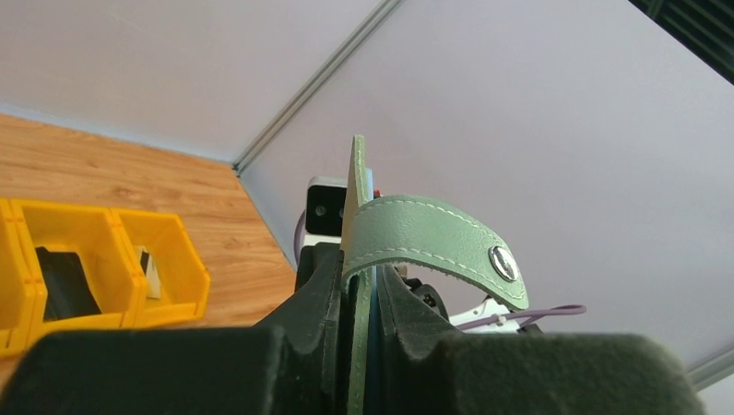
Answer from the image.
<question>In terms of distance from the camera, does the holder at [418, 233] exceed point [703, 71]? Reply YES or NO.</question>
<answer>NO</answer>
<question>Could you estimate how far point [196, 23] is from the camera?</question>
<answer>~29.6 inches</answer>
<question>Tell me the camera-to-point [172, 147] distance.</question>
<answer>~37.3 inches</answer>
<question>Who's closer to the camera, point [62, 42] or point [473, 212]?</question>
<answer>Point [62, 42]</answer>
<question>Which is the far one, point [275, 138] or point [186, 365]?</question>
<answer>Point [275, 138]</answer>
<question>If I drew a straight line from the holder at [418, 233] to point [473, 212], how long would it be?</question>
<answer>~32.6 inches</answer>
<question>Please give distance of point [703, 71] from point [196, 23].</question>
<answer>~37.2 inches</answer>
